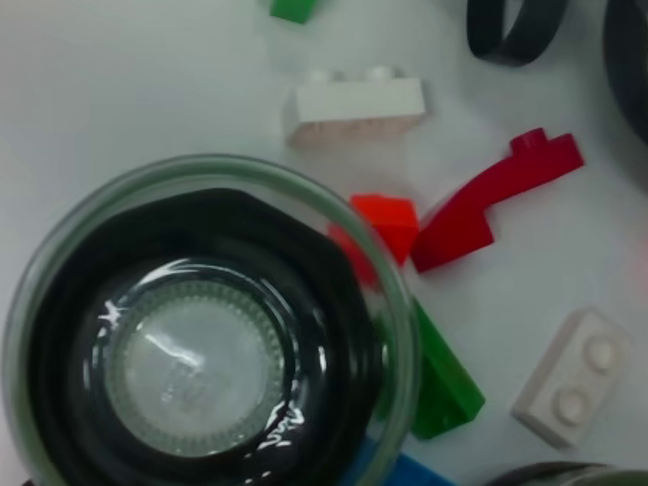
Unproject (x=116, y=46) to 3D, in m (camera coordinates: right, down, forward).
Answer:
(-0.049, -0.047, 0.214)

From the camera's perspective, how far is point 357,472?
181 millimetres

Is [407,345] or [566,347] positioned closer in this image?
[407,345]

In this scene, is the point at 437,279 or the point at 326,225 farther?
the point at 437,279

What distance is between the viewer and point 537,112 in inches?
9.45

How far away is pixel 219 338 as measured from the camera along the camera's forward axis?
199 millimetres

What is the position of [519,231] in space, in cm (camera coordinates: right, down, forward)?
(5.1, -0.3, 23.2)

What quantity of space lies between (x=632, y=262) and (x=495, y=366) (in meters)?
0.050

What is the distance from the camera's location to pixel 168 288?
7.49 inches

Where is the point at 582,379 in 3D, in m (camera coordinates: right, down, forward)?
(0.065, 0.034, 0.223)

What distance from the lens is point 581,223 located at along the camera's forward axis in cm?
23.7

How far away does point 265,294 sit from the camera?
0.630ft

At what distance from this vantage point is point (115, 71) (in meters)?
0.213

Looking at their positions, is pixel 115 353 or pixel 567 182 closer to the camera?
pixel 115 353

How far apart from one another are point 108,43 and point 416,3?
0.265 ft

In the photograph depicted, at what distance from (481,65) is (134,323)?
0.115 metres

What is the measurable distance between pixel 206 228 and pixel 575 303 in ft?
0.341

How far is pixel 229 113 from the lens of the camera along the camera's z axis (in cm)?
21.8

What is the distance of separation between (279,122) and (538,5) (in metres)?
0.067

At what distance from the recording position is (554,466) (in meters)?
0.212
